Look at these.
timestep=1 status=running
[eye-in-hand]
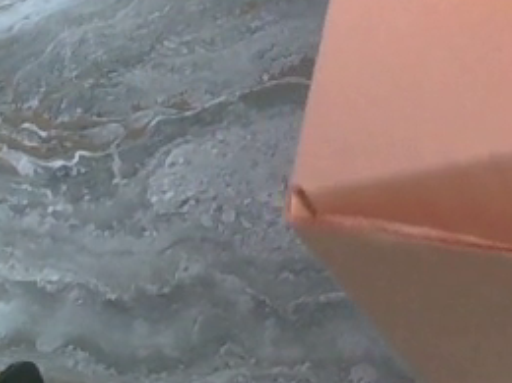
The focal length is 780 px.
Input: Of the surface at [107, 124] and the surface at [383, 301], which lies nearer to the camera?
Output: The surface at [383, 301]
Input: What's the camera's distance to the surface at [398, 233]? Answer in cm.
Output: 7.8 cm
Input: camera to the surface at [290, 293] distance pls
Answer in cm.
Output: 19.0 cm
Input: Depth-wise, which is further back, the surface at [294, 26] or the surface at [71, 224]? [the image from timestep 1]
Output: The surface at [294, 26]
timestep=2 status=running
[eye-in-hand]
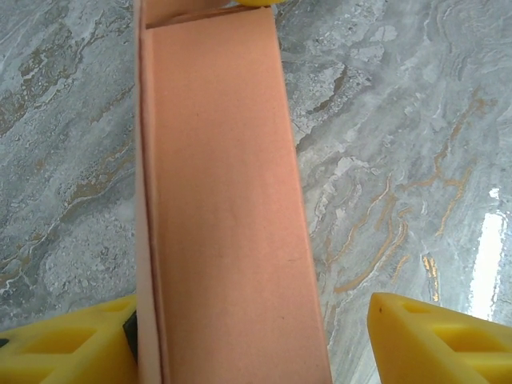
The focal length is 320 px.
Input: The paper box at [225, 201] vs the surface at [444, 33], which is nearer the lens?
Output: The paper box at [225, 201]
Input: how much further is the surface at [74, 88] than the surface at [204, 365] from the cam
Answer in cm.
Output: 16.0 cm
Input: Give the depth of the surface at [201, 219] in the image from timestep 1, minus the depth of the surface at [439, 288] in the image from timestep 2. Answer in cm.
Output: 5.0 cm
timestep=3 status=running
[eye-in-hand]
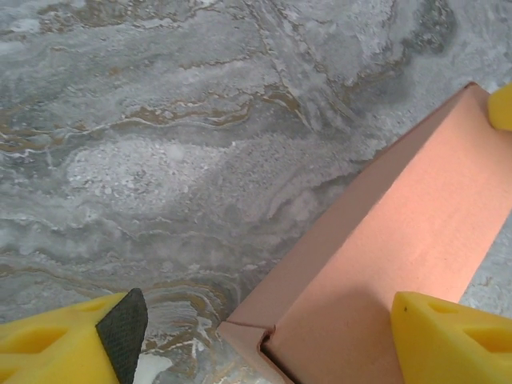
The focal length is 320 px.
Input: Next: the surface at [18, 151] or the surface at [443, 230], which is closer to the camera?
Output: The surface at [443, 230]
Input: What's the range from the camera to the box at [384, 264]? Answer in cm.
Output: 10.3 cm
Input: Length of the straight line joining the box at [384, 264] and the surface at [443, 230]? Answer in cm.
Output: 3.0 cm
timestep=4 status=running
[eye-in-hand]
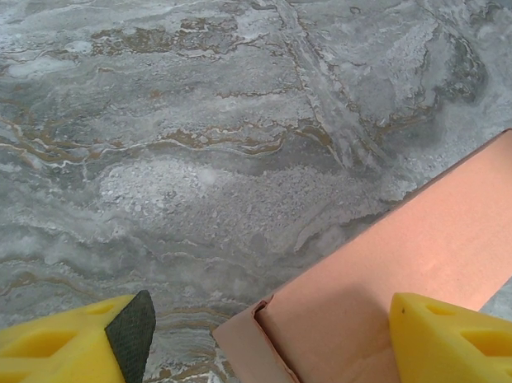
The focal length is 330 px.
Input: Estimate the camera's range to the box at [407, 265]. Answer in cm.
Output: 10.2 cm
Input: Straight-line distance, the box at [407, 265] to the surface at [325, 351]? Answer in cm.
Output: 3.9 cm
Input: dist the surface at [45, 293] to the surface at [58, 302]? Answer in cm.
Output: 0.8 cm
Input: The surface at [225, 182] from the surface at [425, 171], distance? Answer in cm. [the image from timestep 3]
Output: 12.3 cm
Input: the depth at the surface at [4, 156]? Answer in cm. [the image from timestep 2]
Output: 21.5 cm
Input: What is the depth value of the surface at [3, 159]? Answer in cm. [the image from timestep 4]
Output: 18.9 cm
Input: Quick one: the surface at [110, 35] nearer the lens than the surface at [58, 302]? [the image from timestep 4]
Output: No
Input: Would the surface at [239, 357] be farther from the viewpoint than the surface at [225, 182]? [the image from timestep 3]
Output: No
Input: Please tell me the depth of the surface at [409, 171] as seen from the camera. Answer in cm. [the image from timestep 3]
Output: 12.0 cm
